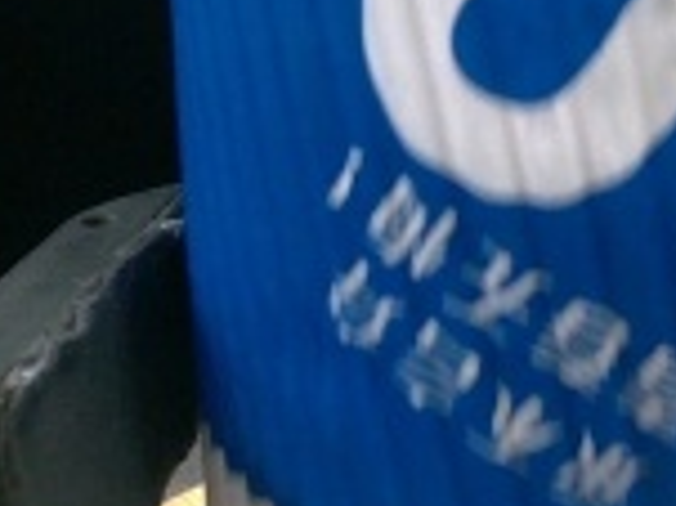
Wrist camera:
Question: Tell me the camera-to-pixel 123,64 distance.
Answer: ~43.5 inches

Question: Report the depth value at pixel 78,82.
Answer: ~43.0 inches

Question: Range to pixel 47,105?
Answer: ~42.8 inches

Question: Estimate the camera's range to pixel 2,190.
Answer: ~43.5 inches

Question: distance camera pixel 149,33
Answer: ~43.4 inches

